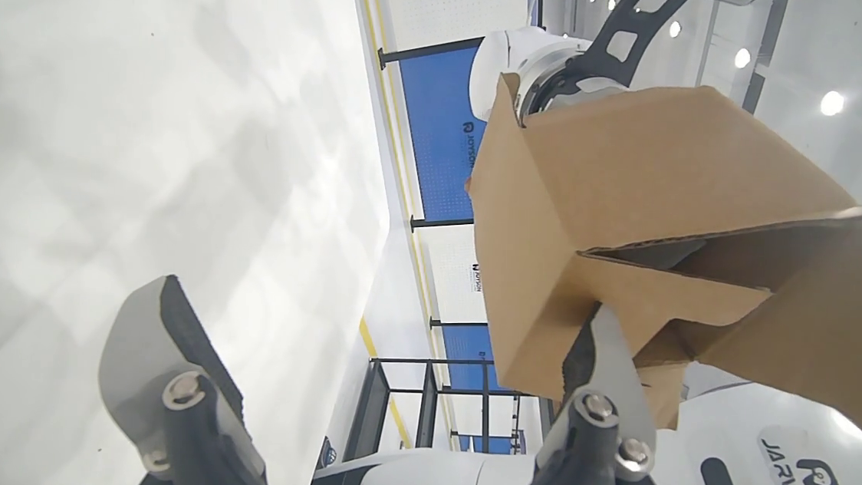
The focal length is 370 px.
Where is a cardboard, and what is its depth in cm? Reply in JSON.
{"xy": [664, 206], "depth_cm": 10.6}
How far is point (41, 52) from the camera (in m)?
0.134
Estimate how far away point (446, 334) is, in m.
4.081
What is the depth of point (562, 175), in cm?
12.5
